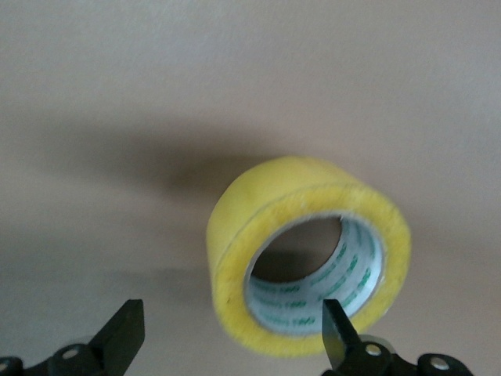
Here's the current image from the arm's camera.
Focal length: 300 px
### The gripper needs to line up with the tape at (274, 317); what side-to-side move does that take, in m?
Right by 0.023 m

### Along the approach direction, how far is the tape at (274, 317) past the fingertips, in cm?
1.0 cm

